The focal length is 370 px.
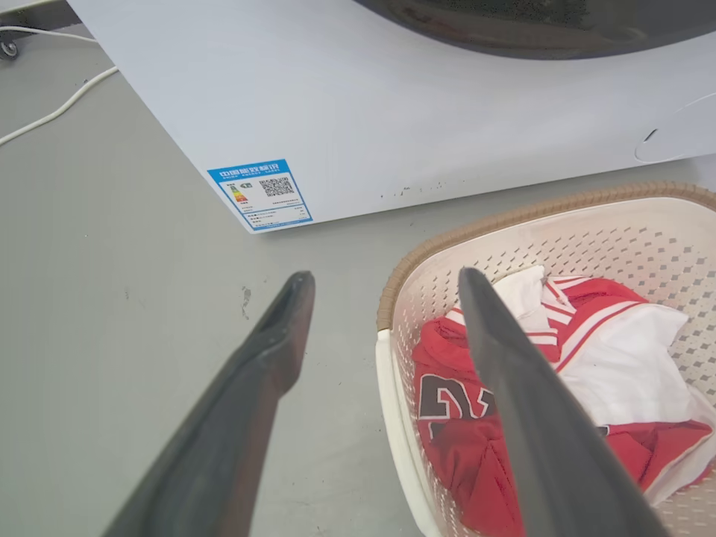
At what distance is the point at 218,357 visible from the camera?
0.44m

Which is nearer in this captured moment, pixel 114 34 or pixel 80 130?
pixel 114 34

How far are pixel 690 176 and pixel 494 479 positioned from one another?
1.520 ft

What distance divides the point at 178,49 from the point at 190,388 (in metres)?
0.34

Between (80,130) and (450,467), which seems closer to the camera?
(450,467)

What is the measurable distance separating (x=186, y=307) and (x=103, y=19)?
331 millimetres

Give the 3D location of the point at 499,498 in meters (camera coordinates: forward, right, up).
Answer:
(0.292, 0.115, -0.189)

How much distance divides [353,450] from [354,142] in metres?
0.30

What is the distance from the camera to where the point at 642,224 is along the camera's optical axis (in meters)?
0.30

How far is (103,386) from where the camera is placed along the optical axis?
451mm

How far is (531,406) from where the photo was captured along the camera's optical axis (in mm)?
58

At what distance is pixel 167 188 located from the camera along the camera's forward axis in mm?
557

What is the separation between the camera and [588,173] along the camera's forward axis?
1.407 ft

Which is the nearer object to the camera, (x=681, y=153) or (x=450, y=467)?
(x=450, y=467)

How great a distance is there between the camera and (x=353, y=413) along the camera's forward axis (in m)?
0.39

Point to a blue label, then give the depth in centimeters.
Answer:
(261, 194), 39.0 centimeters

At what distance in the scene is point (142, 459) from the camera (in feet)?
1.34

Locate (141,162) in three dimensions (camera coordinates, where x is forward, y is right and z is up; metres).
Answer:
(0.587, -0.333, 0.165)
